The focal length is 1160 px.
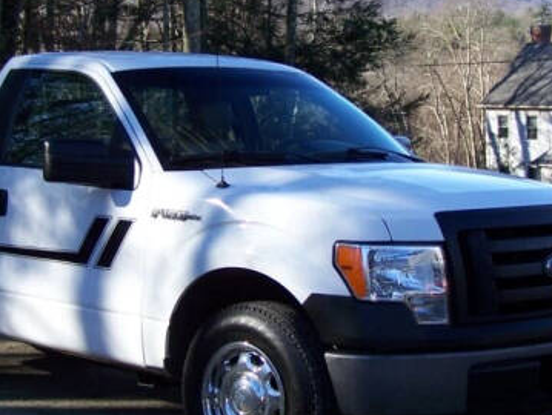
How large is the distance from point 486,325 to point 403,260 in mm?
472

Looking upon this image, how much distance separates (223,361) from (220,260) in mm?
468

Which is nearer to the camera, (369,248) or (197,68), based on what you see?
(369,248)

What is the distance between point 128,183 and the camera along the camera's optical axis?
5.76 metres

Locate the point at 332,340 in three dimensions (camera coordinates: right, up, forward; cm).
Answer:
(24, -57, 496)

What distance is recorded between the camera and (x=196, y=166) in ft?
18.9

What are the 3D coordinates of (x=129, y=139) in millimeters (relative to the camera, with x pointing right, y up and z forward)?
(-750, 352, 5936)

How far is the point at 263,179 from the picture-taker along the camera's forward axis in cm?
551

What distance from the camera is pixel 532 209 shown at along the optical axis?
210 inches

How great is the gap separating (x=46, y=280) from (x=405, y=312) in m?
2.17

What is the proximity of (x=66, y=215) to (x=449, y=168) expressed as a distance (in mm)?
2049

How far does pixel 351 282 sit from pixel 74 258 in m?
1.74

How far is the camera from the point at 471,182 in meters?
5.61

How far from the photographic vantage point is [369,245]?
4.92m

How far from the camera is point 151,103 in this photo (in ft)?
20.1

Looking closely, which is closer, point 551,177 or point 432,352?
point 432,352

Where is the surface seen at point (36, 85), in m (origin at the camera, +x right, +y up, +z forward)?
(-1.38, 0.70, 6.64)

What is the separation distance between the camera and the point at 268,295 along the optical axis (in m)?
5.39

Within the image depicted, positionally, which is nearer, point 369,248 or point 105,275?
point 369,248

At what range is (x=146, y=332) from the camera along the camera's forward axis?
567cm

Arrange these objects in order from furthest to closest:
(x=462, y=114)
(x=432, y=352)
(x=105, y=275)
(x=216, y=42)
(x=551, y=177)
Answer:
(x=462, y=114) > (x=551, y=177) > (x=216, y=42) > (x=105, y=275) > (x=432, y=352)

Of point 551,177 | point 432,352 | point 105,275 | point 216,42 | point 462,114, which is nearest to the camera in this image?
point 432,352

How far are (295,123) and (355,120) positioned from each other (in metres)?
0.50
